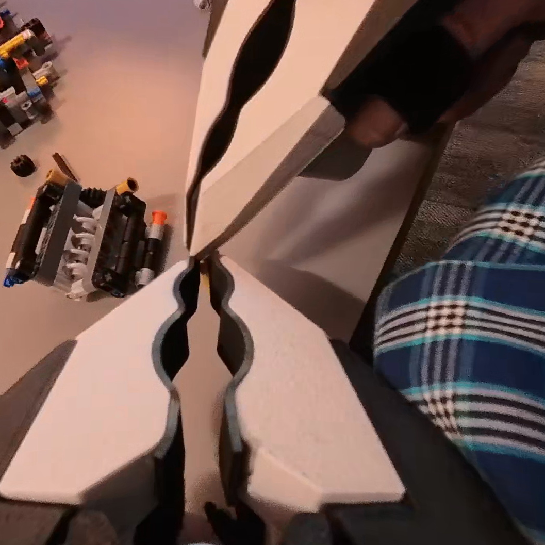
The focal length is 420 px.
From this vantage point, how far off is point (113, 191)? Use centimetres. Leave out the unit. 18.9
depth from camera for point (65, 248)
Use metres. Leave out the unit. 0.185
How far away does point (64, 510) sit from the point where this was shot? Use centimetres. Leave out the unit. 5.5
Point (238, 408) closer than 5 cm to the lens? No.
